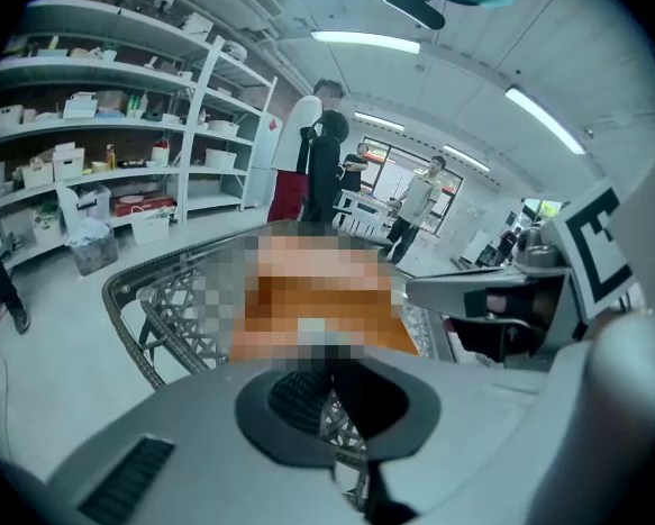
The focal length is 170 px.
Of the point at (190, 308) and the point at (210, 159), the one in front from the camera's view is the point at (190, 308).
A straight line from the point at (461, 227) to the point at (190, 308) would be 616 cm long.
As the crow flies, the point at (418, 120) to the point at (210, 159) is 385 cm.
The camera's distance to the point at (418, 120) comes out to 262 cm.
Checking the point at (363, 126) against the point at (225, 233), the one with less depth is the point at (225, 233).
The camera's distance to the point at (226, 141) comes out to 200 cm.
